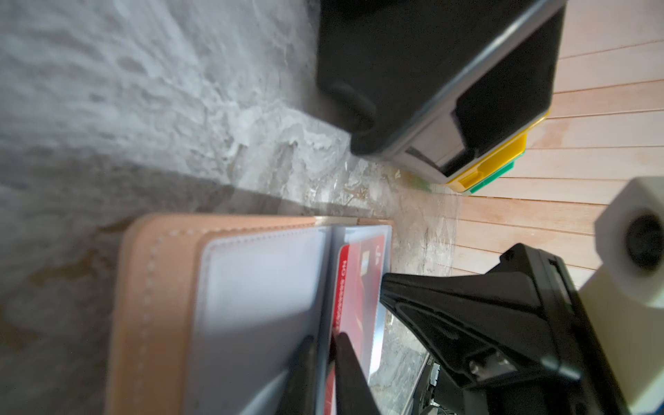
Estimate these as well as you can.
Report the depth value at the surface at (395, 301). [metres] 0.142 metres
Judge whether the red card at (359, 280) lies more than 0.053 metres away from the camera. Yep
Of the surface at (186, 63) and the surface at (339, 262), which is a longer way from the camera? The surface at (339, 262)
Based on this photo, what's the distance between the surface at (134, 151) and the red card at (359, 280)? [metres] 0.099 metres
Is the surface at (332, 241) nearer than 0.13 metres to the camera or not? Yep
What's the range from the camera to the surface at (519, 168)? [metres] 0.600 metres
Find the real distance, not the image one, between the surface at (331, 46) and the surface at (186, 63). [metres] 0.053 metres
